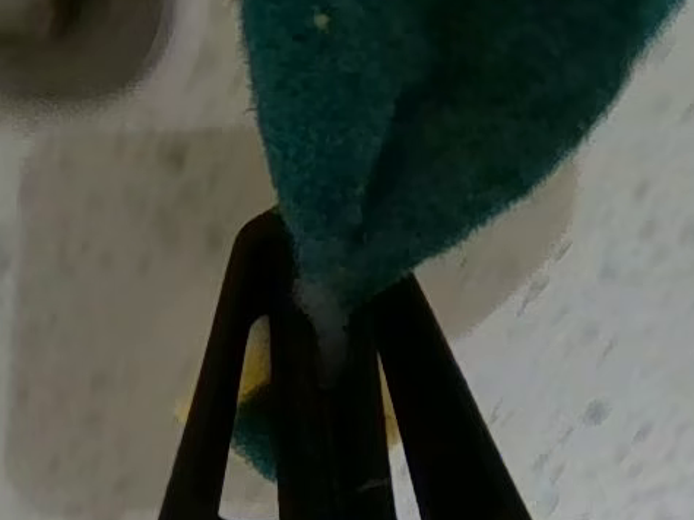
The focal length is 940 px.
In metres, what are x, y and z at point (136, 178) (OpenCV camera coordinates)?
(-0.031, -0.011, 0.132)

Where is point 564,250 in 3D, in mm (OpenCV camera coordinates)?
(33, -1, 154)

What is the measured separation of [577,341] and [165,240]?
6.9 centimetres

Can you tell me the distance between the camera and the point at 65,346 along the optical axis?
5.22 inches

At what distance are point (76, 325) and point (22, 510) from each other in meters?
0.030

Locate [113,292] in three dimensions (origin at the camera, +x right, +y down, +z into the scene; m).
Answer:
(-0.035, 0.005, 0.133)

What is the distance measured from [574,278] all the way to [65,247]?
8.0 cm

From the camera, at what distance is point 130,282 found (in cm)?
13.4

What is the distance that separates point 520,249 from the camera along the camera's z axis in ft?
0.500

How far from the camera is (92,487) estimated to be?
0.138m

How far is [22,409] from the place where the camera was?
13.2 cm

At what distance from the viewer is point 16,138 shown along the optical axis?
0.411 feet

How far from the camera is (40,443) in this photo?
134 mm

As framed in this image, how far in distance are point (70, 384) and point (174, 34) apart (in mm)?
53

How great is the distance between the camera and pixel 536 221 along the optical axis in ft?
0.499

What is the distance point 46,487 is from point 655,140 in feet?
0.356

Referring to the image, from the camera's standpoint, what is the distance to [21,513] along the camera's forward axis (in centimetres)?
13.5

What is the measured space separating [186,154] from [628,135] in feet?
0.228
